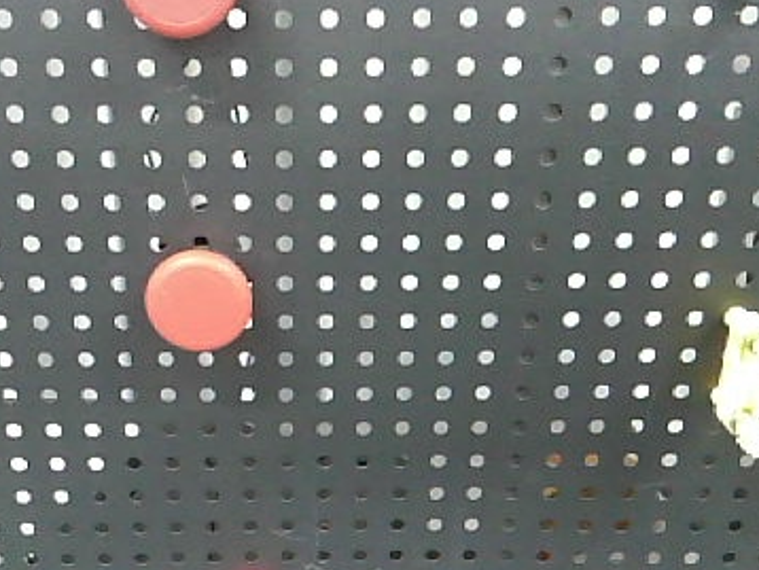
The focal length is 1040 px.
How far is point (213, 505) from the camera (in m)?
0.441
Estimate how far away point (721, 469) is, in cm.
43.7
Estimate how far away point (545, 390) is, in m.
0.416
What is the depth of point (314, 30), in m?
0.358
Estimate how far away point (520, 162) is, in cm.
37.7
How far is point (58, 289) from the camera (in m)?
0.395
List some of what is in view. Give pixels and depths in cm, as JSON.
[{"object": "black perforated pegboard panel", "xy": [104, 397], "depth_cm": 41.7}]
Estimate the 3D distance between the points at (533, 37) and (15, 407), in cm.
24.0
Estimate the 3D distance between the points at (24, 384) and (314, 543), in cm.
13.9
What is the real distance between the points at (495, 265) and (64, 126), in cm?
16.5
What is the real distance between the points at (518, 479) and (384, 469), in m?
0.056
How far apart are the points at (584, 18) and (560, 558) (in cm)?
22.0
